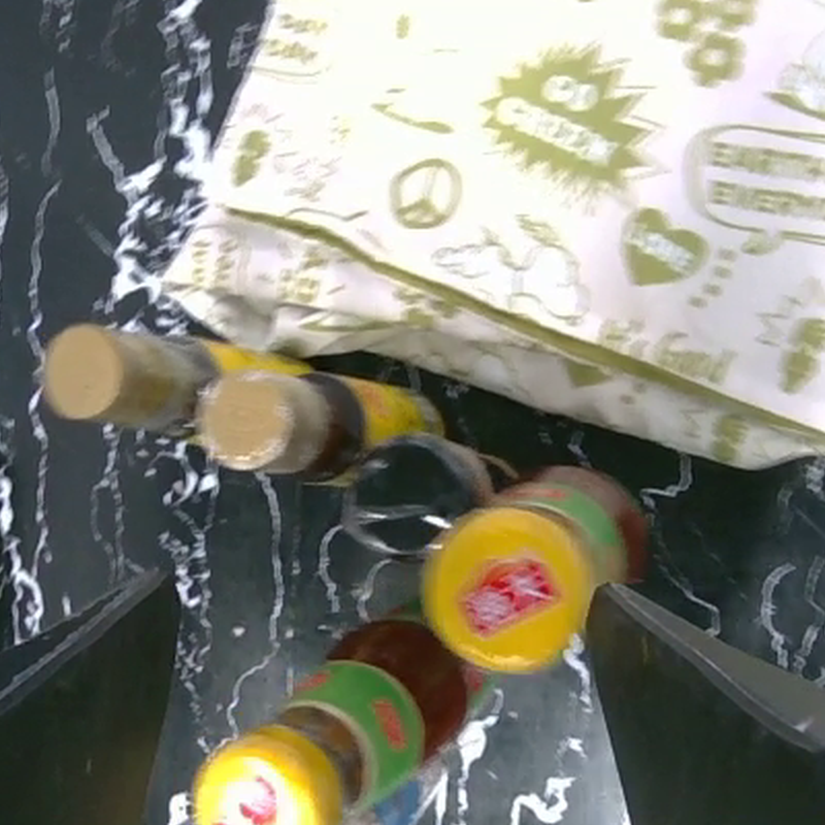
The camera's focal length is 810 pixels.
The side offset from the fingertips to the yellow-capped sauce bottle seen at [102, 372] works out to 80mm left.
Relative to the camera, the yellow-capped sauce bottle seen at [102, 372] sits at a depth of 235mm.
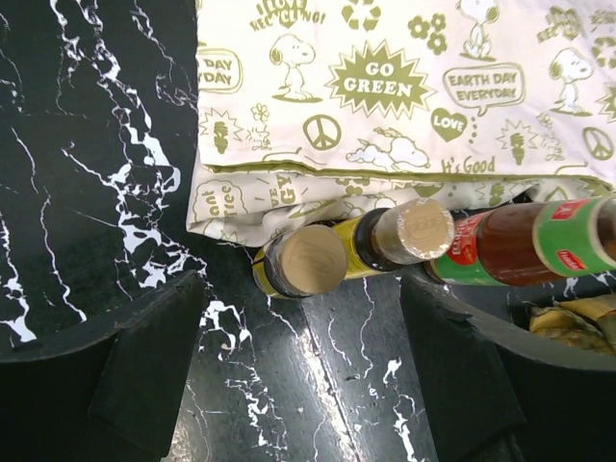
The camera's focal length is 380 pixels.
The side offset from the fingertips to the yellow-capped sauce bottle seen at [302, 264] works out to 1mm left.
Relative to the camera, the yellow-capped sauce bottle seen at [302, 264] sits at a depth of 155mm.
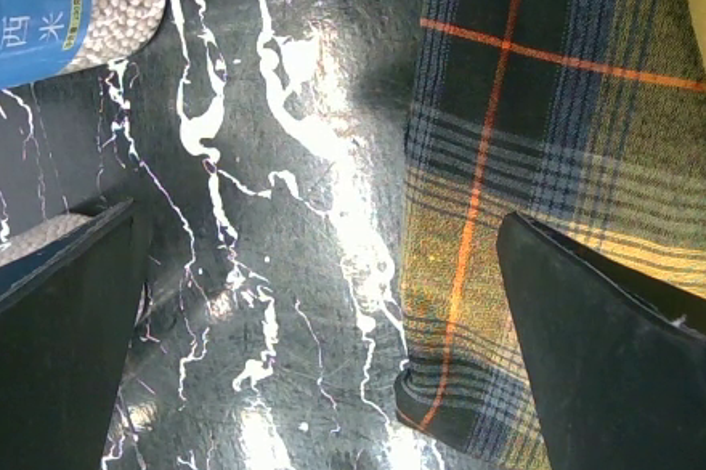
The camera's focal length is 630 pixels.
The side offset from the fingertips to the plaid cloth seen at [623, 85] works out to 73mm right.
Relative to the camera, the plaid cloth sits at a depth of 148mm.
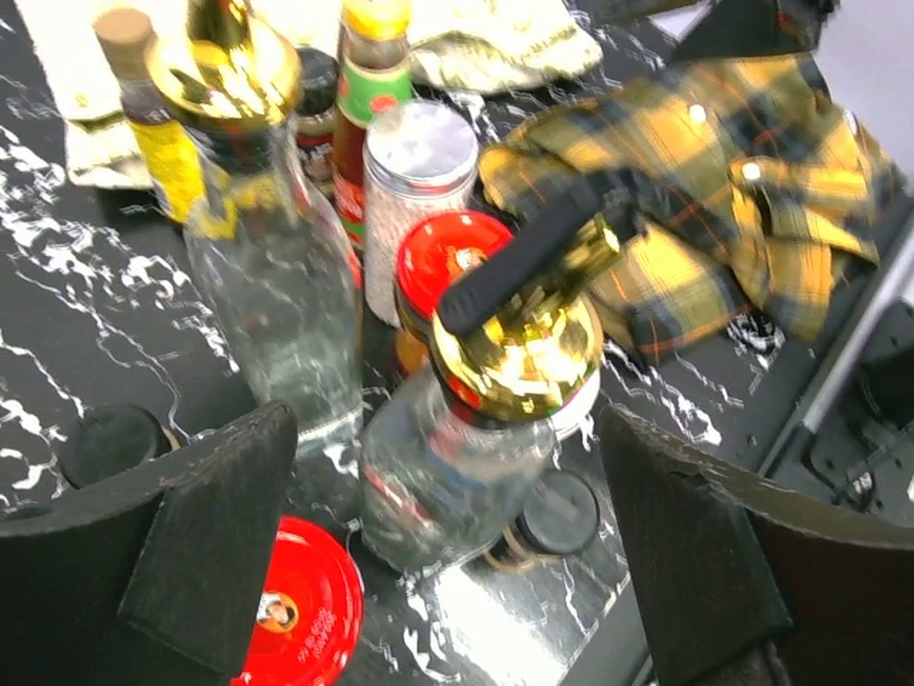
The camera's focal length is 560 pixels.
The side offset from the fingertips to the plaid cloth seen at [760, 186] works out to 252mm right.
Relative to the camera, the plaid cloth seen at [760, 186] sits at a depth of 461mm.
